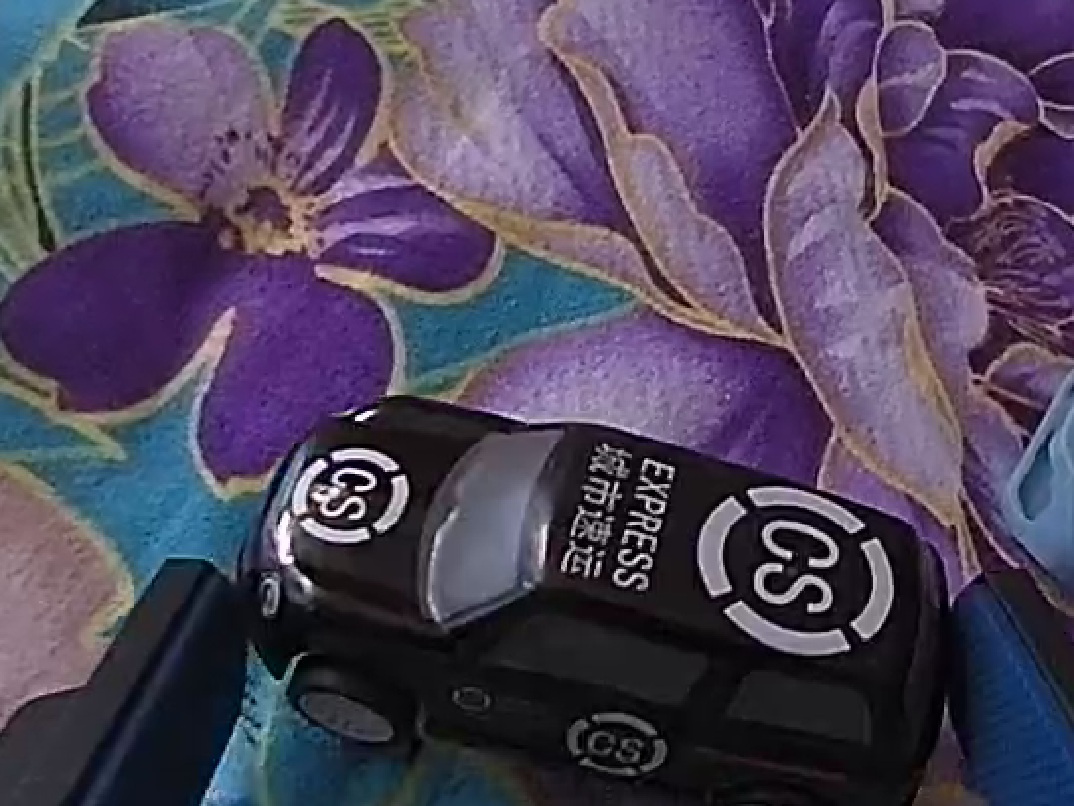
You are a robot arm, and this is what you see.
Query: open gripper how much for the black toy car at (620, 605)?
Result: About 3cm across.
